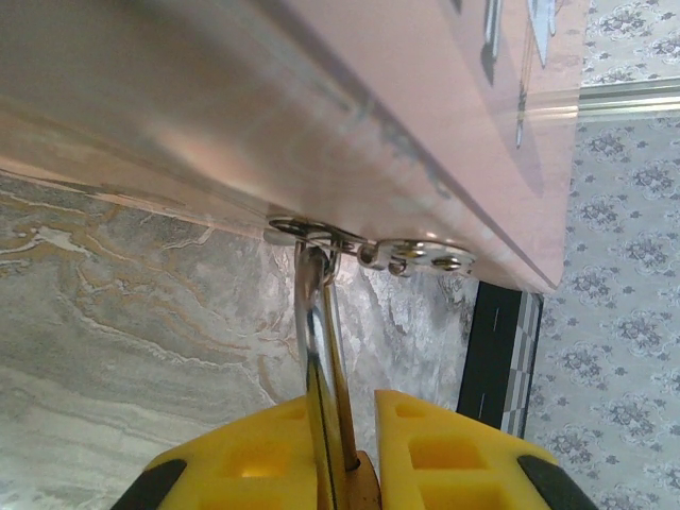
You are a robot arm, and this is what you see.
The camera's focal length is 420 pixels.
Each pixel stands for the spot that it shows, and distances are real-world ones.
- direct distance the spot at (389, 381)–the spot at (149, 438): 6.3 inches
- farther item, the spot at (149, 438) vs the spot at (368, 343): The spot at (368, 343)
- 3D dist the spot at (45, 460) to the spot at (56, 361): 0.9 inches
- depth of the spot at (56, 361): 3.6 inches
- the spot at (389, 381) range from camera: 9.7 inches
